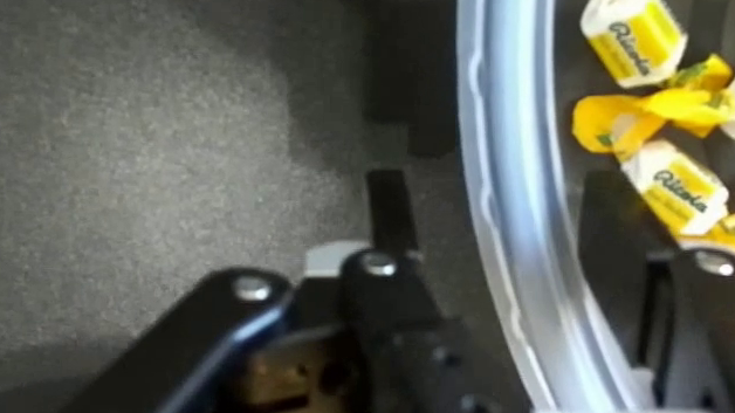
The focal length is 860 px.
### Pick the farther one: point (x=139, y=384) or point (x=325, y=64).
point (x=325, y=64)

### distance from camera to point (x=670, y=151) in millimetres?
approximately 202 mm

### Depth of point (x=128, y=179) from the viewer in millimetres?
approximately 216 mm

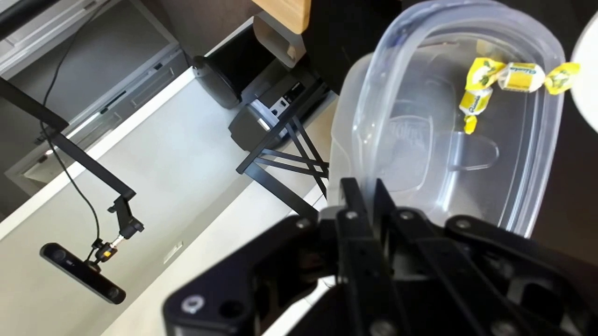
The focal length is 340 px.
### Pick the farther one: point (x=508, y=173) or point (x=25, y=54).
point (x=25, y=54)

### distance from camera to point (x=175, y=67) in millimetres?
approximately 3467 mm

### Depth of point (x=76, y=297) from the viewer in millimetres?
approximately 1965 mm

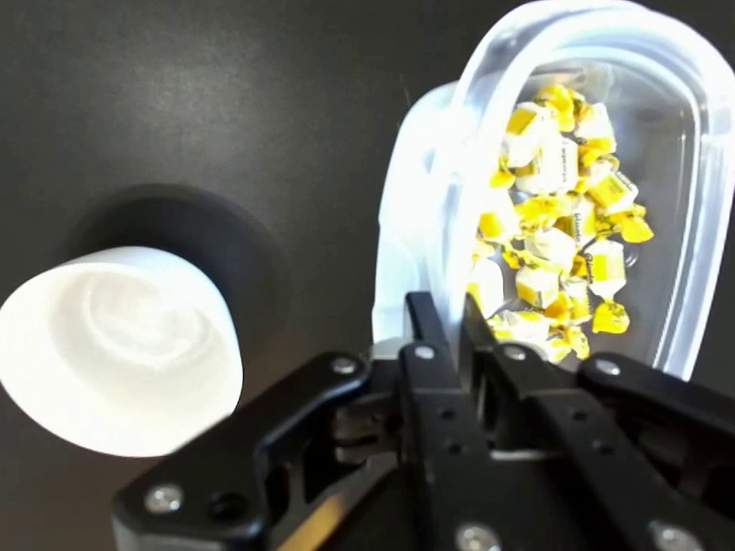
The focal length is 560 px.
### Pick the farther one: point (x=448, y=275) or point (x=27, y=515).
point (x=27, y=515)

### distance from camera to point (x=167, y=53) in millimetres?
approximately 345 mm

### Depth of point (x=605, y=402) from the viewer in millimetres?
approximately 118 mm

